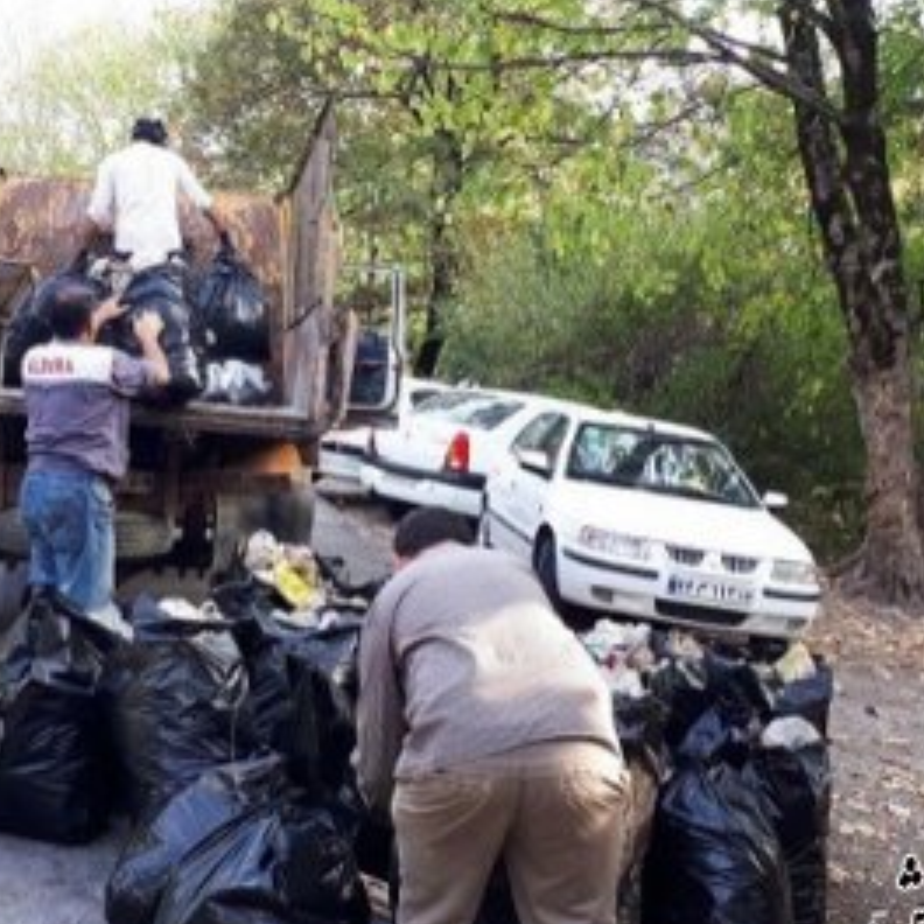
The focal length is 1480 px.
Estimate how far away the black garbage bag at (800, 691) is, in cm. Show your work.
Edge pixels: (818, 654), (818, 733)
Actual span ≈ 25.3 cm
Span in the image = 733 - 654 = 79 px
Depth = focal length * actual span / span in the image = 1480 * 25.3 / 79 = 474.0 cm
